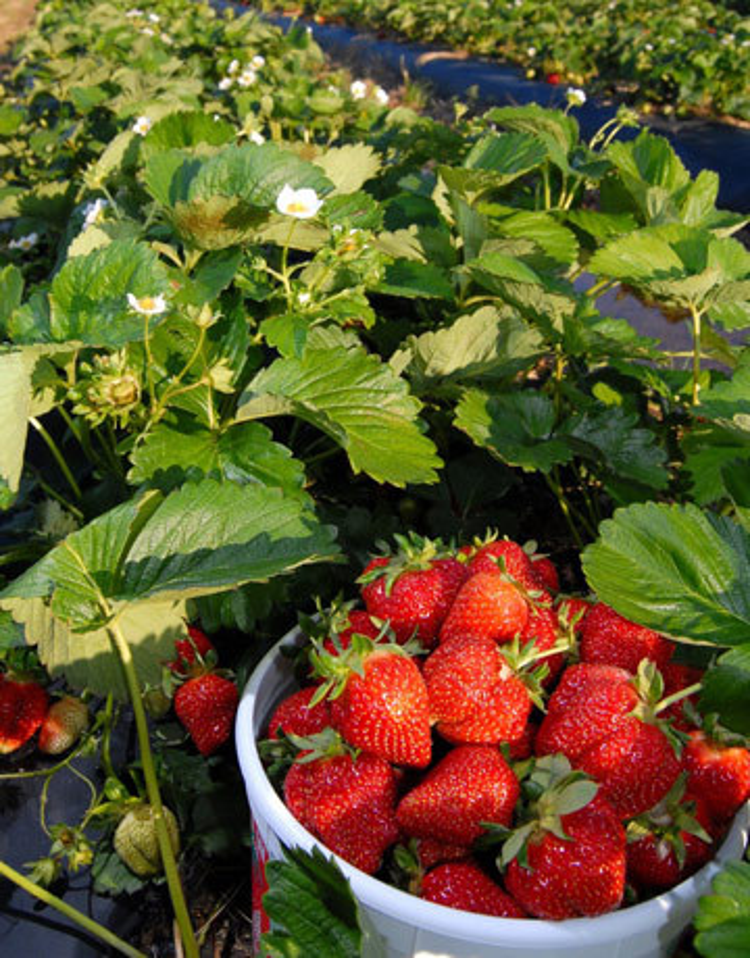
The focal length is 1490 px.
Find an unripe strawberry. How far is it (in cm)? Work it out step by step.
Location: (144, 840)
Edges: (138, 875), (148, 804)
Span in the image = sqrt((148 - 138)**2 + (875 - 804)**2) = 72 px
Real span ~ 2.7 cm
Distance from the camera = focal length * real span / span in the image = 1490 * 2.7 / 72 = 55.9 cm
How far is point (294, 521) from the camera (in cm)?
51.0
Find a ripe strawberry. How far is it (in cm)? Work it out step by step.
Location: (613, 734)
Edges: (569, 669), (659, 800)
Span in the image = sqrt((659 - 569)**2 + (800 - 669)**2) = 159 px
Real span ~ 4.8 cm
Distance from the camera = focal length * real span / span in the image = 1490 * 4.8 / 159 = 45.0 cm
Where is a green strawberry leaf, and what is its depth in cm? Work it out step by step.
Location: (348, 411)
Edges: (267, 367), (440, 463)
Span in the image = sqrt((440 - 267)**2 + (463 - 367)**2) = 198 px
Real span ~ 7.6 cm
Distance from the camera = focal length * real span / span in the image = 1490 * 7.6 / 198 = 57.2 cm
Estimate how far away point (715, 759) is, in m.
0.45
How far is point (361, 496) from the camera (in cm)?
69.8
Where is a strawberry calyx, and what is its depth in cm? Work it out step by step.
Location: (544, 804)
Edges: (501, 869), (571, 767)
Span in the image = sqrt((571 - 501)**2 + (869 - 767)**2) = 124 px
Real span ~ 3.6 cm
Distance from the camera = focal length * real span / span in the image = 1490 * 3.6 / 124 = 43.3 cm
